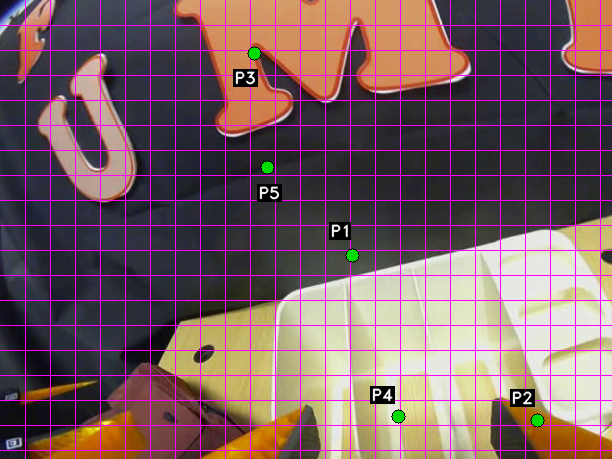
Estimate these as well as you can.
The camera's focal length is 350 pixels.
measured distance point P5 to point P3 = 194 millimeters.
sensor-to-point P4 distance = 349 millimeters.
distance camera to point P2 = 86 millimeters.
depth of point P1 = 614 millimeters.
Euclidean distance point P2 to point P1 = 529 millimeters.
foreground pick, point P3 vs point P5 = Point P3.
